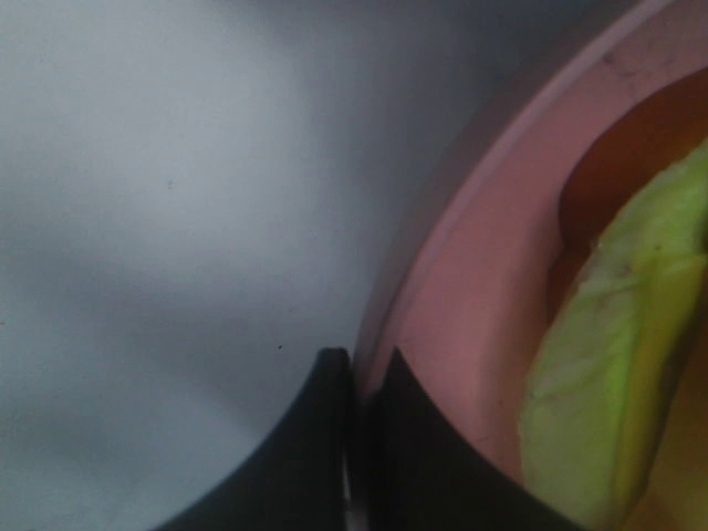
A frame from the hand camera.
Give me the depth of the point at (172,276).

About 0.222 metres.

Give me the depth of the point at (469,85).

About 0.250 metres.

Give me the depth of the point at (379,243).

About 0.258 metres.

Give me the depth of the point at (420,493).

About 0.067 metres.

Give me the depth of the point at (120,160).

About 0.201 metres.

